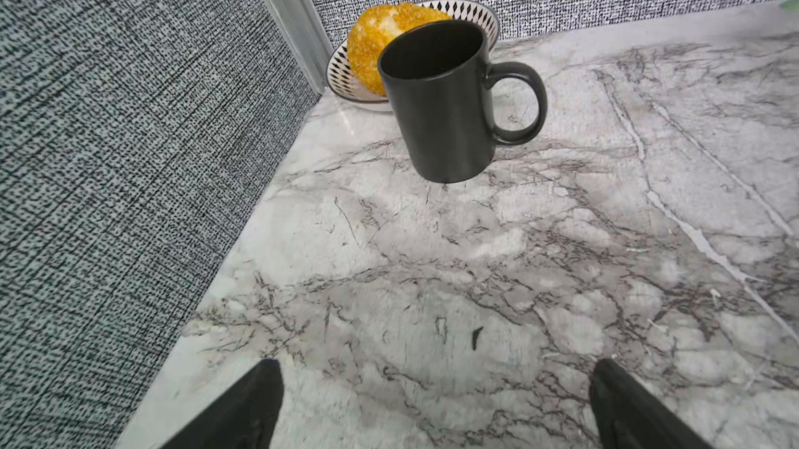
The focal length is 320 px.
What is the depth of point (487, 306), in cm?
20.5
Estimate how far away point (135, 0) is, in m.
0.299
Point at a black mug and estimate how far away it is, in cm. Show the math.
Position in the image: (447, 107)
Edge pixels: (397, 120), (533, 69)
Size in the image = √((533 - 397)² + (120 - 69)²) = 145 px
Physical size ≈ 10.2 cm
Distance = focal length × physical size / size in the image = 320 × 10.2 / 145 = 22.5 cm
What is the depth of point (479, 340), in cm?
19.4
